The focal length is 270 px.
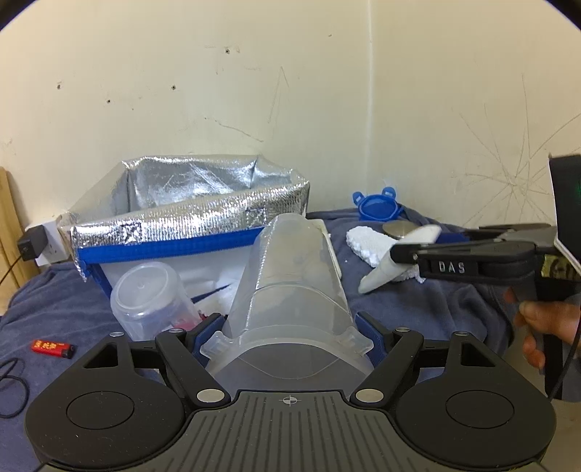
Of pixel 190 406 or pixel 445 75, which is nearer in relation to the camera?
pixel 190 406

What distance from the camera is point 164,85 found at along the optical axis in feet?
1.256

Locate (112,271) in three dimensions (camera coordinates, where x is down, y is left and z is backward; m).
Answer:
(0.022, 0.187, -0.238)

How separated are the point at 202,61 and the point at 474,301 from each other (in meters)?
0.586

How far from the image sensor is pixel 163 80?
14.81 inches

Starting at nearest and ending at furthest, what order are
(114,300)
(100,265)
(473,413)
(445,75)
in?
(473,413), (114,300), (100,265), (445,75)

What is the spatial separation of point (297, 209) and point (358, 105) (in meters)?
0.401

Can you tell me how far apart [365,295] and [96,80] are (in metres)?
0.575

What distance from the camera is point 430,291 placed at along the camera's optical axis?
331mm

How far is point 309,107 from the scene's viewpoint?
0.511 meters

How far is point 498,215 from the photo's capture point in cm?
34.1

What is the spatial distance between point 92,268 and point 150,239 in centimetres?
7.2

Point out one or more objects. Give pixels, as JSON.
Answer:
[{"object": "red lighter", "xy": [53, 348]}]

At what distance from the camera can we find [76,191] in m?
0.397

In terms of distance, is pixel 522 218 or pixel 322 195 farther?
pixel 322 195

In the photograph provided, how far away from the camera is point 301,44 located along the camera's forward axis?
0.431m

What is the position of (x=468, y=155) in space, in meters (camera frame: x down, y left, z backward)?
(-0.161, -0.302, -0.367)

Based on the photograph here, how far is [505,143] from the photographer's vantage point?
294mm
